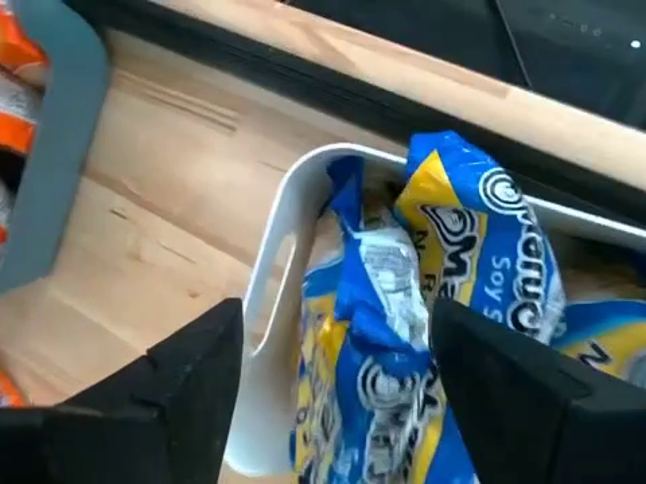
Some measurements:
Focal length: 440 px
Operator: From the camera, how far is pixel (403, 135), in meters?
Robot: 0.220 meters
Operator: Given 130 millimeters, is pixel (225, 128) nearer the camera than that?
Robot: no
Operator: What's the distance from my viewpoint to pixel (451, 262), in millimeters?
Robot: 135 millimeters
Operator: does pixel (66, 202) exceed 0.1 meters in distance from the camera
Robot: yes
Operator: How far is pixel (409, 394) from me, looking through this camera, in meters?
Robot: 0.123 meters
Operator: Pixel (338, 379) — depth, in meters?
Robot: 0.127 meters
